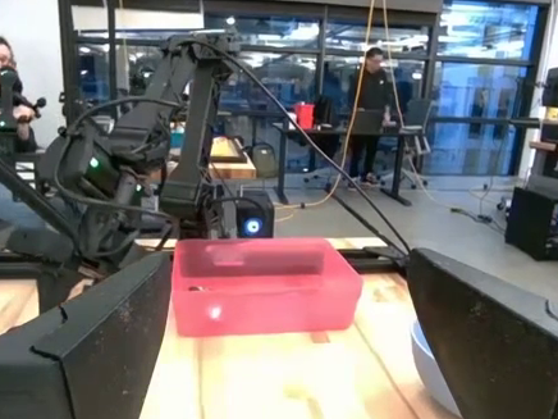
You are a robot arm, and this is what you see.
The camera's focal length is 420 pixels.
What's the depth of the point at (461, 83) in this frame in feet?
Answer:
15.8 ft.
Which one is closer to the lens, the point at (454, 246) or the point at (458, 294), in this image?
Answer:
The point at (458, 294) is nearer the lens.
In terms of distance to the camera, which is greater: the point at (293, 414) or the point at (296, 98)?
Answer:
The point at (296, 98).
